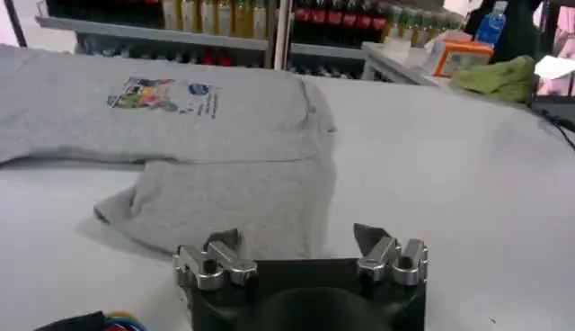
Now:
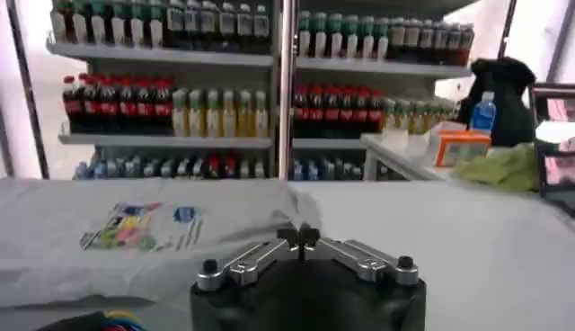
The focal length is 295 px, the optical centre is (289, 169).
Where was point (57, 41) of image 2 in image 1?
out of view
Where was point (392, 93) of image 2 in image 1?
[398, 1]
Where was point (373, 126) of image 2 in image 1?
[375, 35]
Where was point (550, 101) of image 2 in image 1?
[562, 9]
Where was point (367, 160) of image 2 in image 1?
[365, 70]
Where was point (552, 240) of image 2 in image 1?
[528, 137]
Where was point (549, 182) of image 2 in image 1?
[538, 93]
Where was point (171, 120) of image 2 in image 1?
[161, 9]
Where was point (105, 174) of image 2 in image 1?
hidden
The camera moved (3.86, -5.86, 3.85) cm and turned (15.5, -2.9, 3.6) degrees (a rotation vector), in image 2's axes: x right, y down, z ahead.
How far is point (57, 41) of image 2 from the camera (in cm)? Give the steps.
Same point in image 1: out of view, so can't triangulate
Depth ≈ 115.7 cm
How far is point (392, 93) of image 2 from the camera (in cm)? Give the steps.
Same point in image 1: (398, 1)
Lens distortion: small
Corrected for the turn = (398, 1) rotated by (-15.5, 2.9, -3.6) degrees = (395, 86)
Disparity in y = 86 - 93 = -7 px, too small to triangulate
Depth ≈ 172.5 cm
